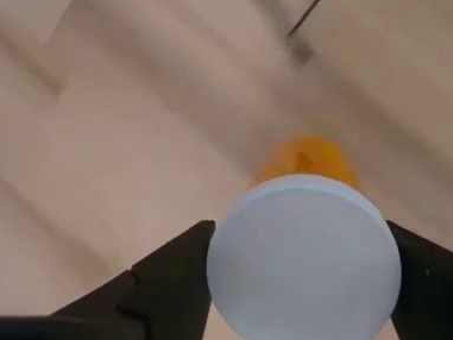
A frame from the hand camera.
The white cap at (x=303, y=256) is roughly 0.044m across.
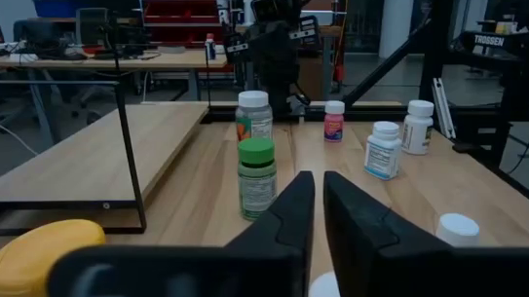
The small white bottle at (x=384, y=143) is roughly 0.053m across.
